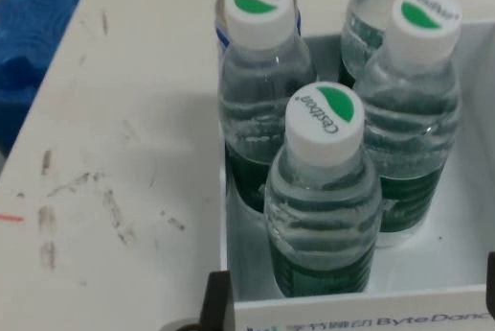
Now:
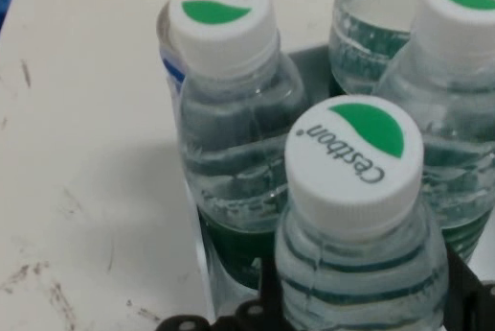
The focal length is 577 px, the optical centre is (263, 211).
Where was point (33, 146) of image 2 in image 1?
[102, 81]
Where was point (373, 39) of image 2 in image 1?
[369, 36]
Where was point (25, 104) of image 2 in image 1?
[99, 46]
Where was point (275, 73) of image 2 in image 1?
[291, 51]
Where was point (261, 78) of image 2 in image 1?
[281, 53]
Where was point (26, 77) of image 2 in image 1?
[102, 24]
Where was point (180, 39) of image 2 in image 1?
[229, 19]
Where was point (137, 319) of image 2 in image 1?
[166, 225]
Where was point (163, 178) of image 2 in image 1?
[201, 122]
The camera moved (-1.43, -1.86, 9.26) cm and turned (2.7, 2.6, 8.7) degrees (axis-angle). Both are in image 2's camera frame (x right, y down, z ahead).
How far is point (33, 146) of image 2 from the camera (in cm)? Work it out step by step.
In image 1: (102, 81)
Lens distortion: small
Without the rotation = (102, 81) rotated by (-2.7, -2.6, -8.7) degrees = (59, 135)
Shift in x = 59 − 33 = 26 px
Pixels from centre = 59 − 263 = -204 px
Depth = (focal length × move right − pixels from centre × move ahead) ÷ shift = (577 × (-1.43) − (-204) × 9.26) ÷ 26 = (-825.11 − (-1889.04)) ÷ 26 = 1063.93 ÷ 26 = 40.9 cm
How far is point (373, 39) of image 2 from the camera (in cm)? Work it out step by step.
In image 1: (369, 36)
Lens distortion: small
Without the rotation = (369, 36) rotated by (-2.7, -2.6, -8.7) degrees = (316, 54)
Shift in x = 316 − 373 = -57 px
Pixels from centre = 316 − 263 = 53 px
Depth = (focal length × move right − pixels from centre × move ahead) ÷ shift = (577 × (-1.43) − 53 × 9.26) ÷ (-57) = (-825.11 − 490.78) ÷ (-57) = -1315.89 ÷ (-57) = 23.1 cm
